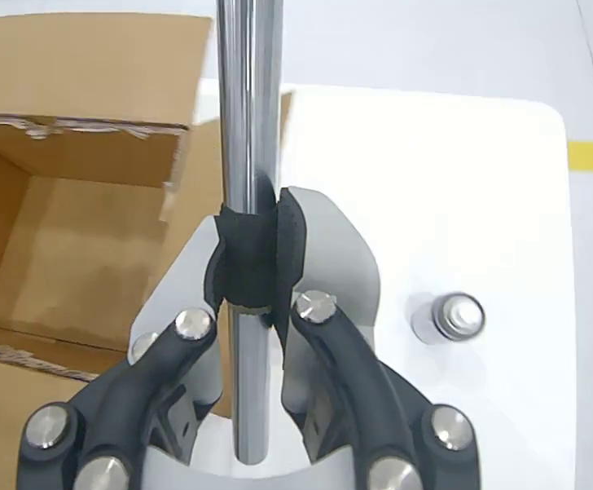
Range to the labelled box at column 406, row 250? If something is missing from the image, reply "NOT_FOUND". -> NOT_FOUND
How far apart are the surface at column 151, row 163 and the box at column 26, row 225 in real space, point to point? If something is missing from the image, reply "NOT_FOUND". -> around 221 mm
